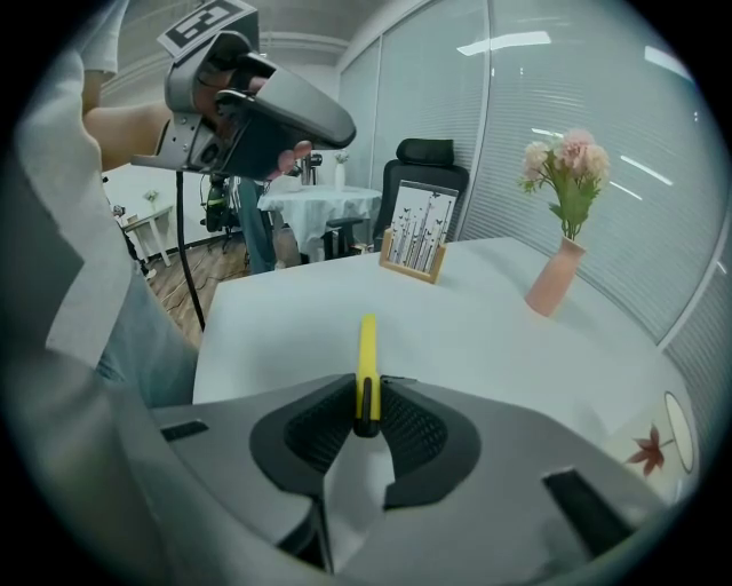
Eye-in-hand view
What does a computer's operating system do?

It manages the computer's hardware and lets other programs run on it.

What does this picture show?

A gripper holds a yellow and black tool over a white table, with a vase of flowers and a framed picture on the table.

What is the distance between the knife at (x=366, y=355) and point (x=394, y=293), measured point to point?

126mm or so.

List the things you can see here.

Gripper, yellow tool, white table, vase of flowers, framed picture, office chair, cloth-covered table, person, handheld device

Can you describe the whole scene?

A gripper in the foreground holds a slim yellow and black tool above a white table that has a pink vase of flowers and a wood-based picture stand on it. A person on the left holds another grey device with a black and white marker on top. Behind them are an office chair, a table with a pale cloth, and glass walls with blinds.

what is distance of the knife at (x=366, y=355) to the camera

It's about 134mm away.

